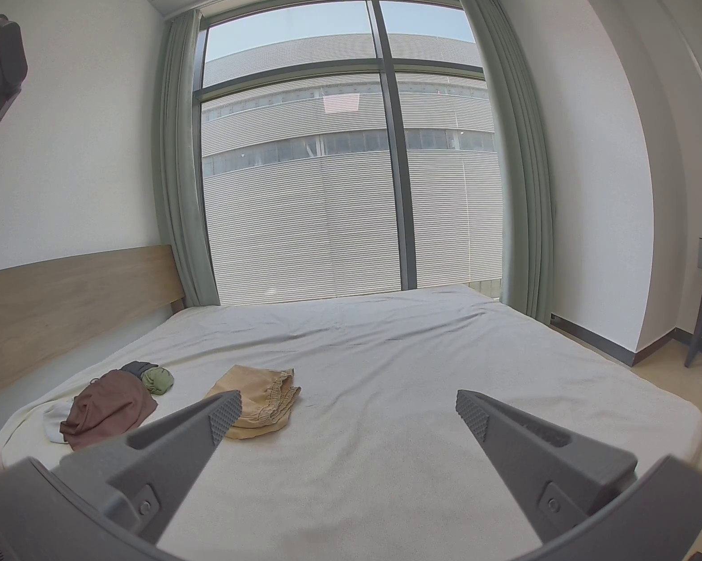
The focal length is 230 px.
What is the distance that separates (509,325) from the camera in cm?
81.6

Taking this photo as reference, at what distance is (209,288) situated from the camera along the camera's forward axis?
57.52 inches

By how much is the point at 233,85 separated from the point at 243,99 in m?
0.141

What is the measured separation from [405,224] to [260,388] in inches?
48.78

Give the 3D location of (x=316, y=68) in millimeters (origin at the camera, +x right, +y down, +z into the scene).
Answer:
(-244, -1519, 1288)

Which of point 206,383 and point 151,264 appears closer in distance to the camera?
point 206,383

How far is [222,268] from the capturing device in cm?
154.1

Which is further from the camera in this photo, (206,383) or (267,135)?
(267,135)

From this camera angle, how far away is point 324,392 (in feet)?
1.888

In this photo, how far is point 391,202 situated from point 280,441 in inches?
58.67

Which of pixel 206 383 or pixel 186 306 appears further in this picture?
pixel 186 306

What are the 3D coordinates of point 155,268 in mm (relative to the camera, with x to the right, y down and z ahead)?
(-1251, -75, 1209)

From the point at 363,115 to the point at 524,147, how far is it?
3.764 ft

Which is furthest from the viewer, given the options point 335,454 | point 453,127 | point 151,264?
point 453,127

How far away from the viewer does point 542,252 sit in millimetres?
1339

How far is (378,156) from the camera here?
1483mm

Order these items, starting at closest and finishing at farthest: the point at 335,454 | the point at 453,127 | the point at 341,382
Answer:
1. the point at 335,454
2. the point at 341,382
3. the point at 453,127

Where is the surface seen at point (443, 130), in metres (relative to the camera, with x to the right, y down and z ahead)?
(0.643, -1.033, 1.363)

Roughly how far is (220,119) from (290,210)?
36.66 inches

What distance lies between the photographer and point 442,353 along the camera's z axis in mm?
704

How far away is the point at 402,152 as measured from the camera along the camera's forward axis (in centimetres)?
134.9

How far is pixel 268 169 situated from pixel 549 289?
7.124 feet

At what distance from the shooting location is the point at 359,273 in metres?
1.607
